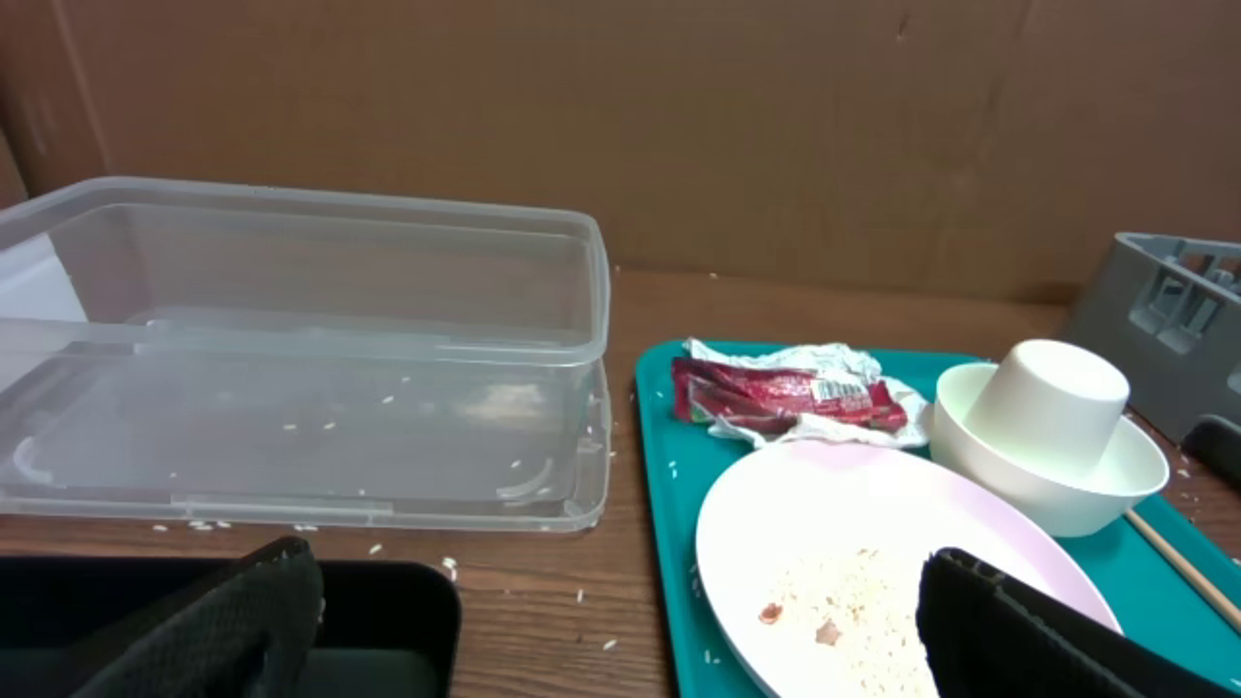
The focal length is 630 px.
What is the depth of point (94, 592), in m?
0.231
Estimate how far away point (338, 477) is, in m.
0.319
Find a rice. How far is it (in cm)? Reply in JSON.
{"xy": [838, 621], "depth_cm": 27.6}
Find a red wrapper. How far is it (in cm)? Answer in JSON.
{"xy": [757, 398], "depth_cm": 37.6}
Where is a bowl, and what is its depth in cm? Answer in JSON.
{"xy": [1071, 505], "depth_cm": 31.8}
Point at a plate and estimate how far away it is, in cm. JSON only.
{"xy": [811, 497], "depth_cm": 33.8}
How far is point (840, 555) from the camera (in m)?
0.311
